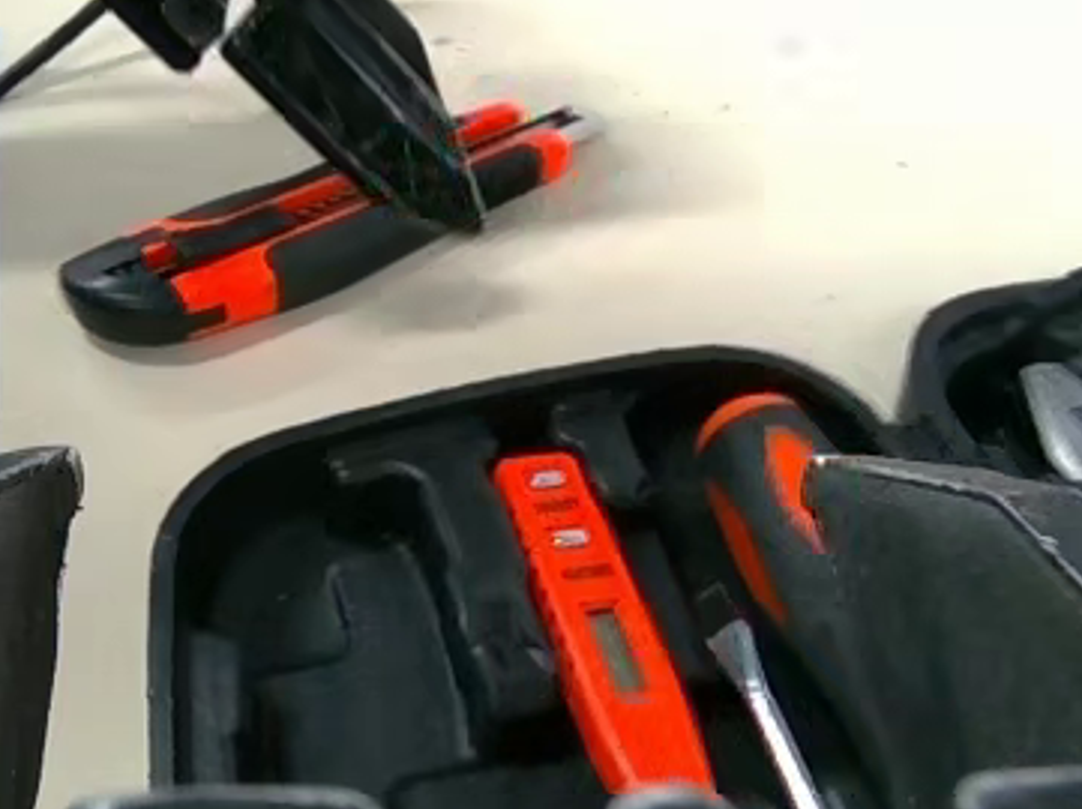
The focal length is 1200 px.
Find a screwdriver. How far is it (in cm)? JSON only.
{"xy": [768, 711], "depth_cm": 19.6}
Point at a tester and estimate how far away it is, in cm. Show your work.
Position in the image: (591, 642)
Edge pixels: (553, 643), (649, 609)
Size in the image = sqrt((649 - 553)^2 + (643 - 609)^2) = 102 px
Physical size: about 1.8 cm
Distance from the camera = focal length * physical size / size in the image = 1200 * 1.8 / 102 = 21.2 cm
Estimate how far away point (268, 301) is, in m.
0.28
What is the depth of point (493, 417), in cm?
23.3
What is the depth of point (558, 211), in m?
0.31
